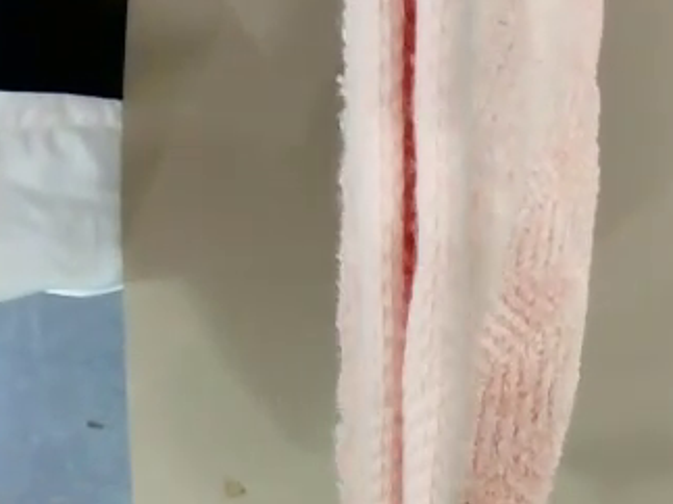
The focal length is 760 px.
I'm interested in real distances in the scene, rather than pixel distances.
Give me the direct distance from point (194, 46) to point (338, 161). No need to be exact.
148 millimeters.
Depth of point (194, 46) from the viewer? No need to be exact.
566 millimeters.
Tell me how far into the scene point (5, 409) sits, measured from the camera. No need to be exact.
1786 millimeters.
Point (286, 298) vs point (657, 378), which is nearer the lens?
Point (657, 378).
Camera distance of point (338, 161)? No need to be exact.
541 millimeters.
Is point (619, 126) nearer to the point the photo was taken from than point (78, 161)?
Yes.
